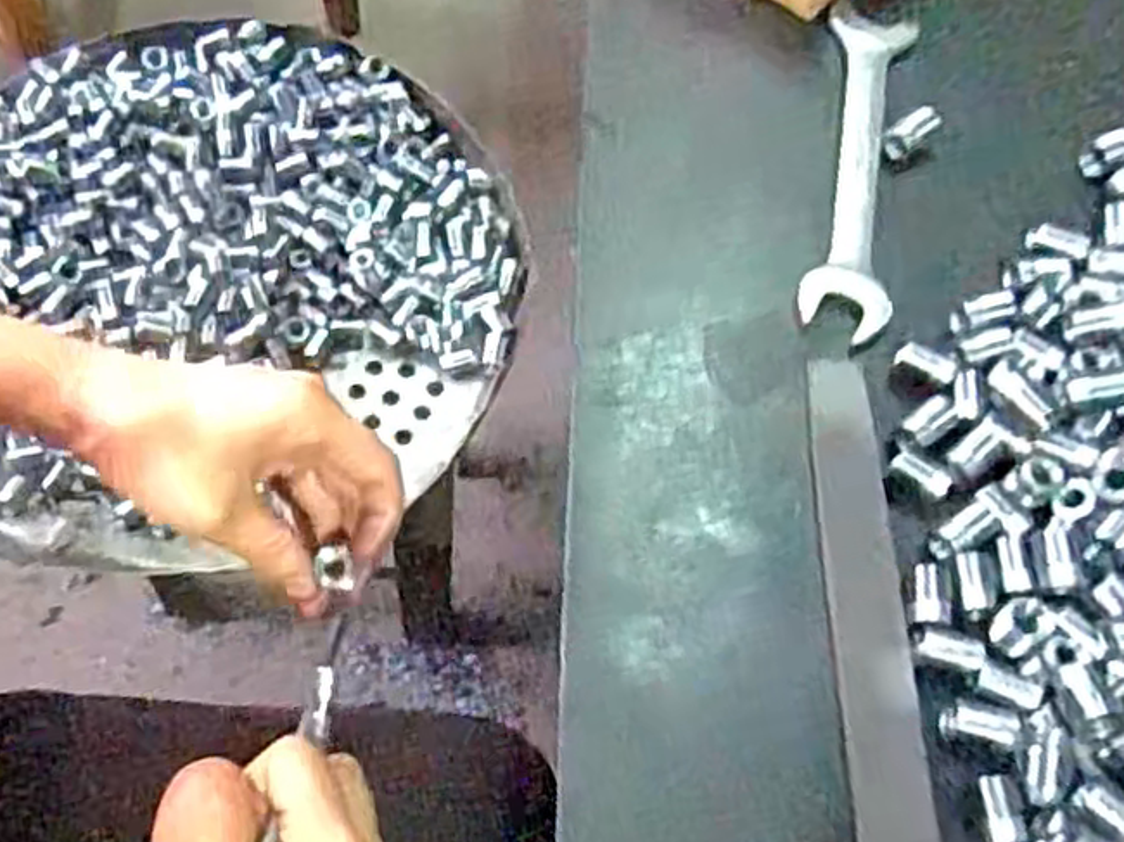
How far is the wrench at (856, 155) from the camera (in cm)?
44.0
